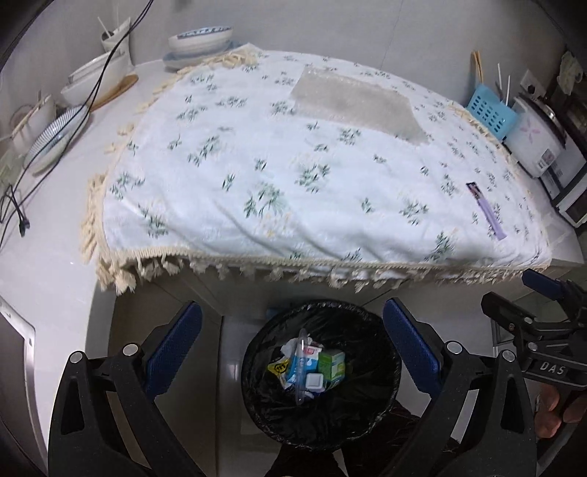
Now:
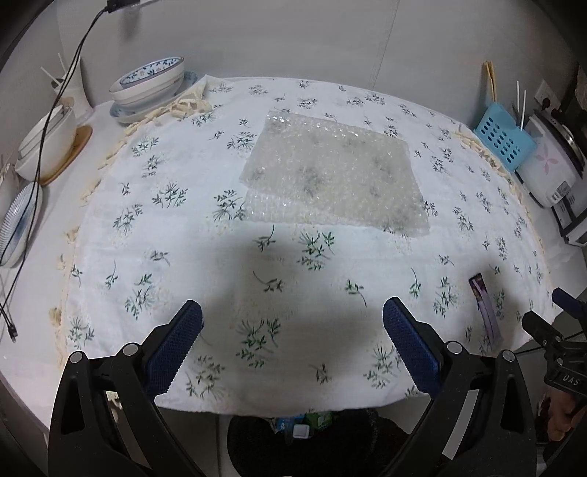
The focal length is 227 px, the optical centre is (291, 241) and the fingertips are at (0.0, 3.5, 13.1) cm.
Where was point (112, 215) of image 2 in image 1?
[175, 112]
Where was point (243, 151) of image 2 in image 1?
[288, 86]
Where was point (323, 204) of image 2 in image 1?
[350, 115]
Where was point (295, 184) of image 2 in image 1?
[329, 104]
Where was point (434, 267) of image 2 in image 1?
[436, 165]
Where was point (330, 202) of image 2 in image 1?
[355, 116]
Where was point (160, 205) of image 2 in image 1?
[223, 106]
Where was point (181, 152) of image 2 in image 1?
[235, 83]
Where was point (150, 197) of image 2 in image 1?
[212, 102]
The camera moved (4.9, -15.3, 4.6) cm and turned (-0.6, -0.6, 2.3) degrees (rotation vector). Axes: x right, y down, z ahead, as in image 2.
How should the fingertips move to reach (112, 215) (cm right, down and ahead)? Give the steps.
Match in image 1: (175, 112)
Lens distortion: too large to triangulate
Depth ≈ 21.7 cm
Right of the camera ≈ -22.4 cm
Down from the camera ≈ -3.3 cm
Offset = (right, down, depth) - fingertips = (-22.4, -3.3, 21.7) - (0.0, 3.5, 13.1) = (-22.4, -6.8, 8.6) cm
Between the fingers? no
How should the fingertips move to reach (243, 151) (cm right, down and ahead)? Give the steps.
Match in image 1: (288, 86)
Lens distortion: too large to triangulate
Depth ≈ 27.6 cm
Right of the camera ≈ -6.2 cm
Down from the camera ≈ -11.8 cm
Offset = (right, down, depth) - fingertips = (-6.2, -11.8, 27.6) - (0.0, 3.5, 13.1) = (-6.2, -15.3, 14.5) cm
Between the fingers? no
